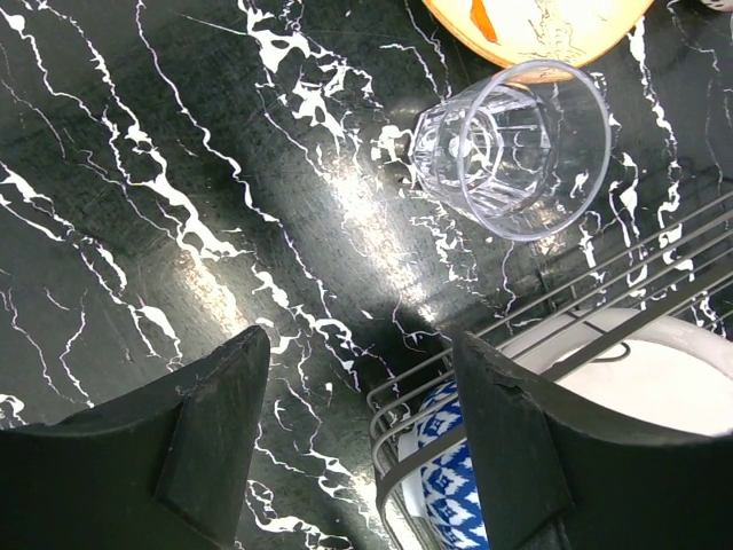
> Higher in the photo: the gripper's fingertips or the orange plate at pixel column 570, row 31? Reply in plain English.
The orange plate at pixel column 570, row 31 is higher in the photo.
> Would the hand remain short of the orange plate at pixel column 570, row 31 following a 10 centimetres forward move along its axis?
yes
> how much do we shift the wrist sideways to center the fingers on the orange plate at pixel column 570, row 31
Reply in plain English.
For the fingers to line up with the orange plate at pixel column 570, row 31, the hand should shift 12.7 centimetres to the right.
